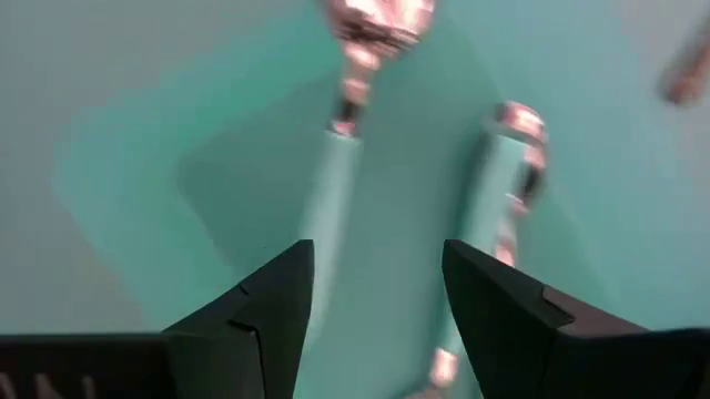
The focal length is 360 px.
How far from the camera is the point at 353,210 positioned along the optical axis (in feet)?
0.603

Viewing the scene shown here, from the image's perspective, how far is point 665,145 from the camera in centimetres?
19.7

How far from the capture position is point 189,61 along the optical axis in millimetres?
176

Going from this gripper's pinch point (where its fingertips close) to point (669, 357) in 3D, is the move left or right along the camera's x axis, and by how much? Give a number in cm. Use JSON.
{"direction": "right", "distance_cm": 2.6}

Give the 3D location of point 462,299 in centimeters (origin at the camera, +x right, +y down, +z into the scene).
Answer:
(2.8, 2.6, 9.3)

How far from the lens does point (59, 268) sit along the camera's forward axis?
17.4 cm

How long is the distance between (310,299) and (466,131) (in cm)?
12.9

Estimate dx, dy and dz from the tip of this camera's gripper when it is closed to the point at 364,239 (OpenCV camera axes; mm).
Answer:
(-5, 2, 76)

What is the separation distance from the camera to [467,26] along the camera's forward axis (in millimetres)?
186

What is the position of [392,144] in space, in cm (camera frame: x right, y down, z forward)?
(1.9, -2.7, 18.4)

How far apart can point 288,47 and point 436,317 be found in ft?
0.514

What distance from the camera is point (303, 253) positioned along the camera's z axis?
0.093 meters

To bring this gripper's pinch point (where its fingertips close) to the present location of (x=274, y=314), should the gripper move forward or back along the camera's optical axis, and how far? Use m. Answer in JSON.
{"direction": "back", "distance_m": 0.043}

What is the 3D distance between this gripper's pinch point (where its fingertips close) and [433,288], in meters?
0.089

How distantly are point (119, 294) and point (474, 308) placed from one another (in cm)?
17.1

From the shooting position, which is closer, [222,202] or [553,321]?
[553,321]

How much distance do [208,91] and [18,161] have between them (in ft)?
0.313

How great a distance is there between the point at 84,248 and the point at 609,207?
0.271 meters

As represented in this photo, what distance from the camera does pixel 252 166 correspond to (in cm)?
17.9

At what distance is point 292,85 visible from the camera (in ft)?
0.590

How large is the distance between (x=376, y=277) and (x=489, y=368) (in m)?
0.107

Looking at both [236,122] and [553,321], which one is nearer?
[553,321]

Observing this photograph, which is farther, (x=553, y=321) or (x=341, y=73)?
(x=341, y=73)

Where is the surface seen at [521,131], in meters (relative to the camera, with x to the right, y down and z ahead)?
(0.084, -0.034, 0.181)

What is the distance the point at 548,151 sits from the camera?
191 mm
